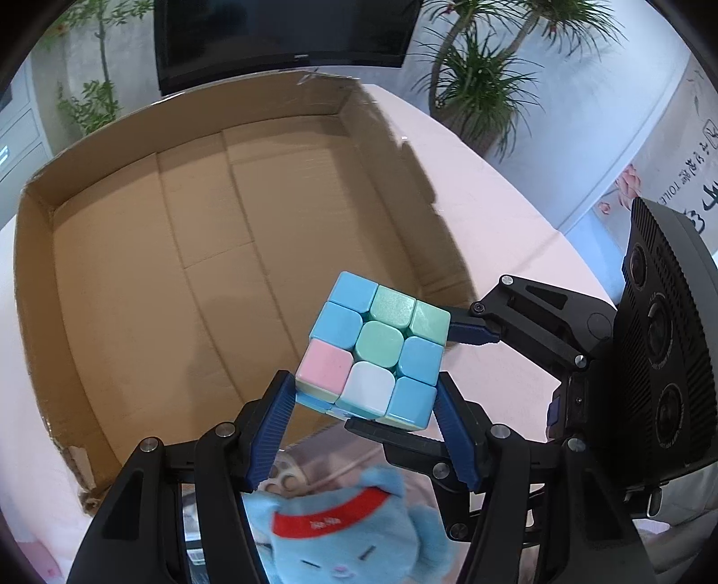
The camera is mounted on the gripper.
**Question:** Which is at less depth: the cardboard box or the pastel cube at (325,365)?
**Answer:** pastel cube

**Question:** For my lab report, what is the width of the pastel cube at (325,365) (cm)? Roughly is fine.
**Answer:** 2

